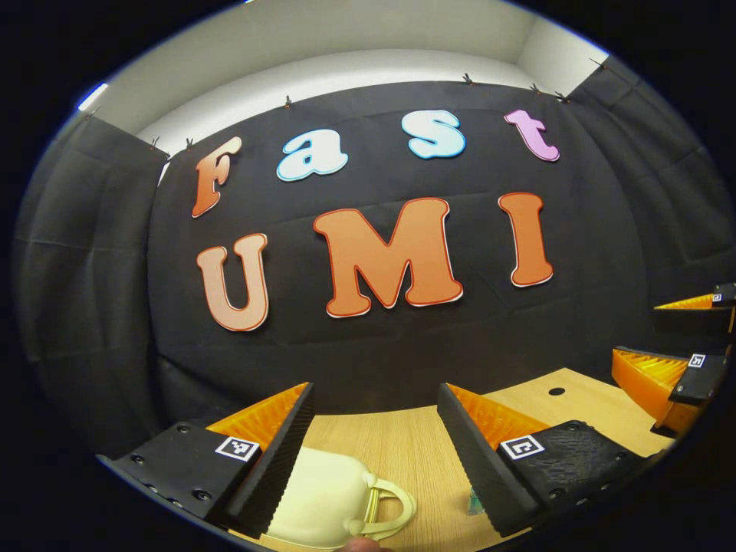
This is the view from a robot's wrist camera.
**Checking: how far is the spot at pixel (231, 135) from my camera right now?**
29.2 in

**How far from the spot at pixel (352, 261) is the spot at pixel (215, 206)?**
22.2 in

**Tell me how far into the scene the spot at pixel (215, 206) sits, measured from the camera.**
28.8 in

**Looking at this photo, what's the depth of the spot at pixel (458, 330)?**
26.3 in

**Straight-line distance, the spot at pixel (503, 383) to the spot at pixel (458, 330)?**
11.5 in

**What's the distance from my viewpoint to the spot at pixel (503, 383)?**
25.7 in

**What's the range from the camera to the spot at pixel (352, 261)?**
26.9 in

